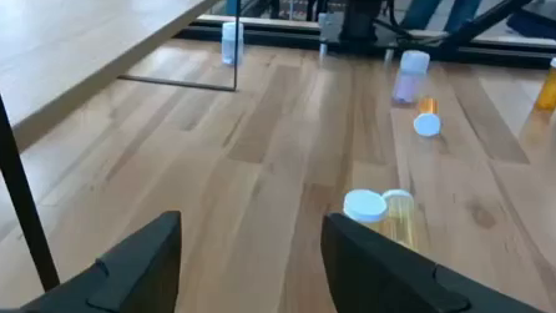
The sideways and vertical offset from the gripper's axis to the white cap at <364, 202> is 3 inches right and 2 inches down.
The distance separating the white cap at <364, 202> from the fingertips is 7 inches.
